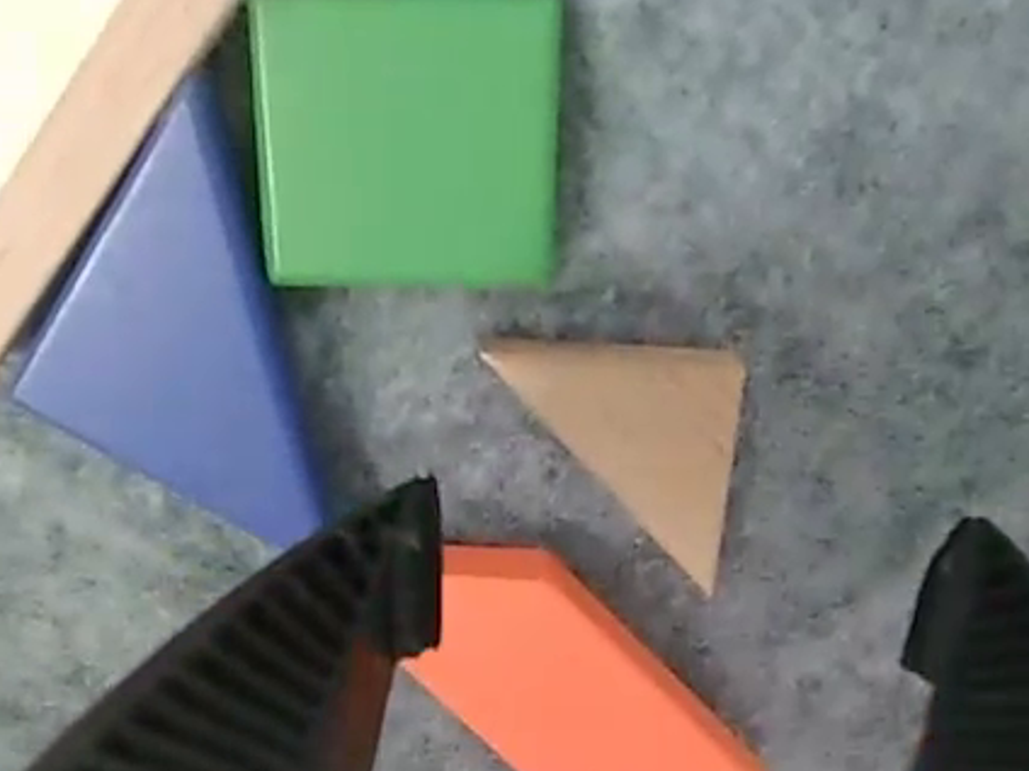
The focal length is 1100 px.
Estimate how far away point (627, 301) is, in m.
0.144
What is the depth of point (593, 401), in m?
0.145
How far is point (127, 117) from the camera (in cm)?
12.9
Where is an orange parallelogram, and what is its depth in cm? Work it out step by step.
Location: (578, 694)
Edges: (514, 770), (637, 639)
Apparent size = sqrt((637 - 514)^2 + (770 - 639)^2) = 180 px
Physical size ≈ 2.7 cm
Depth = focal length * physical size / apparent size = 1100 * 2.7 / 180 = 16.5 cm
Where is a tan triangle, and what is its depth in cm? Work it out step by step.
Location: (637, 430)
Edges: (592, 474), (725, 347)
Apparent size = sqrt((725 - 592)^2 + (474 - 347)^2) = 184 px
Physical size ≈ 2.5 cm
Depth = focal length * physical size / apparent size = 1100 * 2.5 / 184 = 14.9 cm
